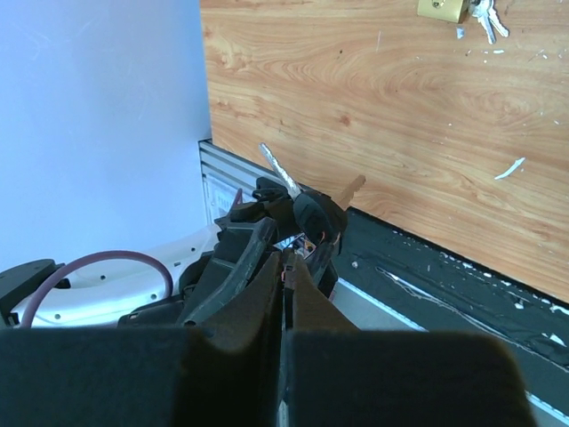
(1) Estimate the camera's range to pixel 498,303. In mm, please. Number only.
Solution: 401
(2) What depth would a depth sensor at the camera report for pixel 438,221 (mm)? Number only.
Solution: 427
(3) So how far away from us is pixel 152,303 in this picture (mm)? Number only.
Solution: 351
(4) Camera-to-pixel 142,224 range (mm)? Number only.
Solution: 788
(5) Find the depth of pixel 130,76. In mm, please. Number only.
Solution: 667
